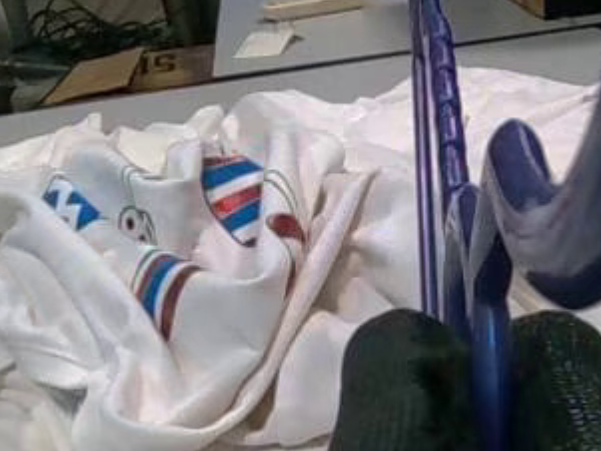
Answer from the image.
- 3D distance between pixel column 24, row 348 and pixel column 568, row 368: 0.28 m
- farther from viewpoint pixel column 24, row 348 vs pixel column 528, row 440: pixel column 24, row 348
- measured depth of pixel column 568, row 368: 0.07 m
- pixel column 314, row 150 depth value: 0.36 m
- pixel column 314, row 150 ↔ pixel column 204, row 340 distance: 0.12 m
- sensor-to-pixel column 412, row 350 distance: 0.08 m
